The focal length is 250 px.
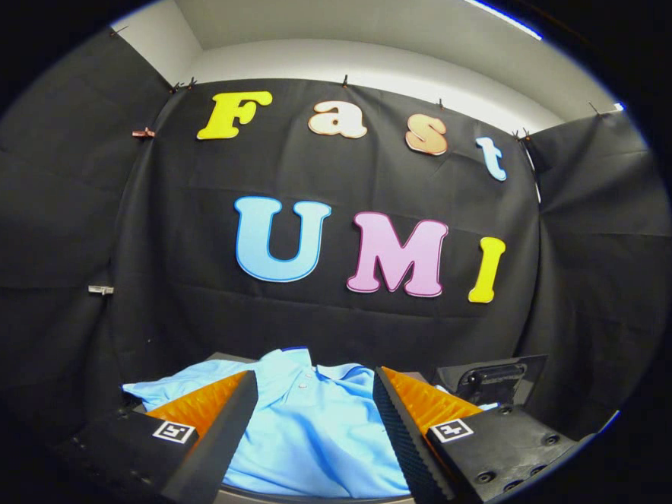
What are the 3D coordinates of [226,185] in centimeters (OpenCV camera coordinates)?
(-39.2, -28.3, 79.3)

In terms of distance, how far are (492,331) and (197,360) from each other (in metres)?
1.286

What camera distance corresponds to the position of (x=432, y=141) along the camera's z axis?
937 millimetres

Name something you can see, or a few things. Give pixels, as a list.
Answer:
- light blue shirt (312, 432)

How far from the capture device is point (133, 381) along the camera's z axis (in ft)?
2.027

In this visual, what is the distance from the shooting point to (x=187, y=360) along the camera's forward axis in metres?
0.744

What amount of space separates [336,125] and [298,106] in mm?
197

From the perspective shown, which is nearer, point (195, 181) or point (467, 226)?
point (195, 181)

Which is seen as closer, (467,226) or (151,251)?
(151,251)

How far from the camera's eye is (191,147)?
771 millimetres

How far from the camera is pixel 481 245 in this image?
0.927 meters

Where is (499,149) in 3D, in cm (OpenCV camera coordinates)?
(91.7, -65.7, 100.1)

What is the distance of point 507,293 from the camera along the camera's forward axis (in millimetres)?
932

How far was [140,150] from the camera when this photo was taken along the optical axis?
2.245 ft

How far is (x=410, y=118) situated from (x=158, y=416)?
125.2cm

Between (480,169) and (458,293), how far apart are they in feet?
2.224

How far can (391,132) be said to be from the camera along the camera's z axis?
90.7cm
